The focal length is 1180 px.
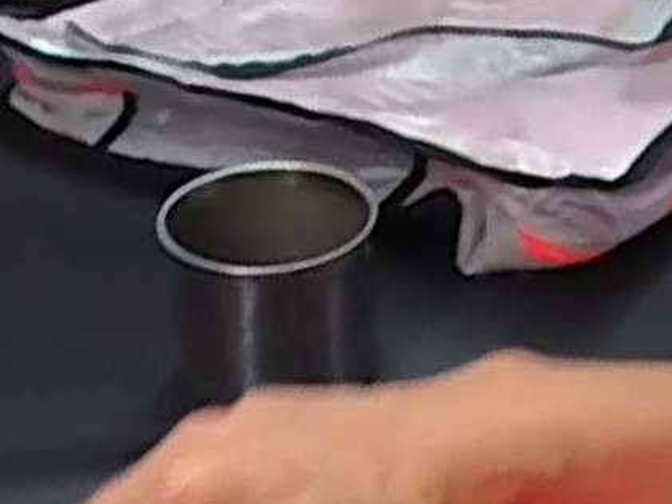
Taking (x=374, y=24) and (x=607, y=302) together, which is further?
(x=374, y=24)

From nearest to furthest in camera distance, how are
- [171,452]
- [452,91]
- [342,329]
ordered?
[171,452], [342,329], [452,91]

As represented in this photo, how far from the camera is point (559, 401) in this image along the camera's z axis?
32.8 cm

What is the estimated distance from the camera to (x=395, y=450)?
31.8 centimetres

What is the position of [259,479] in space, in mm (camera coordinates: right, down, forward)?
(-20, 59, 305)

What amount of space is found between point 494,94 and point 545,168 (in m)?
0.204

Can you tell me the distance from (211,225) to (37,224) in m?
0.276

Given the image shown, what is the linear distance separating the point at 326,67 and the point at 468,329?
1.028ft

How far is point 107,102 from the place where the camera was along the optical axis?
2.726 ft

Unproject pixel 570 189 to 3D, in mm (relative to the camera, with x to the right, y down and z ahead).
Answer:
(122, -33, 606)

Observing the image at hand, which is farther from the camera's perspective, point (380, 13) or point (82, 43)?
point (380, 13)

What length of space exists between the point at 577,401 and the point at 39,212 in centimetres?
55.0

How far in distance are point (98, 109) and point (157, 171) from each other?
91 mm

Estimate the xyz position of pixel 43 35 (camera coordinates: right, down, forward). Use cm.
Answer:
(-20.2, -15.0, 82.2)

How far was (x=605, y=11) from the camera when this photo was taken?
2.753 feet

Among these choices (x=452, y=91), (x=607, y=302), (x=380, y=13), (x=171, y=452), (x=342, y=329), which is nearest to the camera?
(x=171, y=452)

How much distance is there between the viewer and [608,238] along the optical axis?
62.5 centimetres

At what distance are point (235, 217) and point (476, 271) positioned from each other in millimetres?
158

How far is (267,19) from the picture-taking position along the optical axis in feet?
2.973

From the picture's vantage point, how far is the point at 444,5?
928mm

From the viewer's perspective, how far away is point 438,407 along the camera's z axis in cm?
33.3

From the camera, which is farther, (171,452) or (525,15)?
(525,15)

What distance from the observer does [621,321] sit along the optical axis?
665mm
